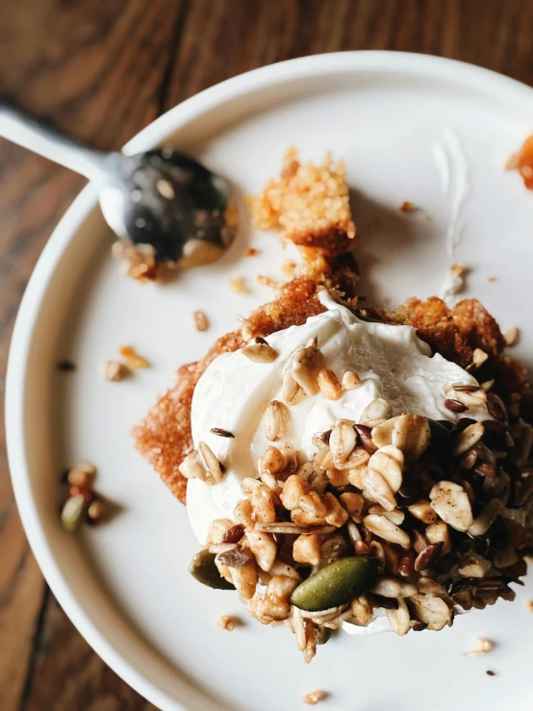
**Question:** At what distance from the camera does the crumbly cake piece at pixel (301,304) appear, in cm? A rough figure will do.
**Answer:** 22cm.

**Question:** For this image, determine the depth of the whipped cream dollop at pixel (262,383). Measure in cm. A rough figure will do.
**Answer:** 19cm.

**Question:** What's the distance from my viewpoint to the green pumpkin seed at pixel (336,584), in cm? A rough figure will do.
**Answer:** 17cm.

**Question:** If you measured straight from the point at (252,496) to the crumbly cake piece at pixel (301,304) with a ruler, what would you get, in cm? A rough figure will do.
**Answer:** 5cm.

**Question:** The point at (442,195) is how far from the camera, in cm? A rough figure will do.
**Answer:** 22cm.

